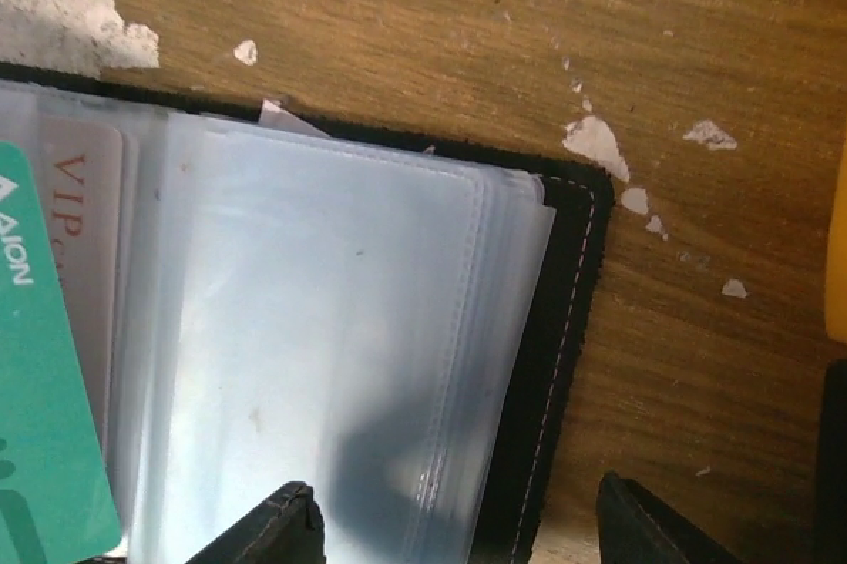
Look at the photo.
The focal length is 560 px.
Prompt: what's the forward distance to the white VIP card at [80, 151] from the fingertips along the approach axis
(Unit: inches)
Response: approximately 1.4 in

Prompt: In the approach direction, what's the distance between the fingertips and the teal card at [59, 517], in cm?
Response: approximately 0.6 cm

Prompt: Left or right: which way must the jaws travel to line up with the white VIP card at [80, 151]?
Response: left

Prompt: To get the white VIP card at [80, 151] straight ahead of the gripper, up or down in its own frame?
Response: up

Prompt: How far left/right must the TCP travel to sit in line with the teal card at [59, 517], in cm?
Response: left 7.6 cm

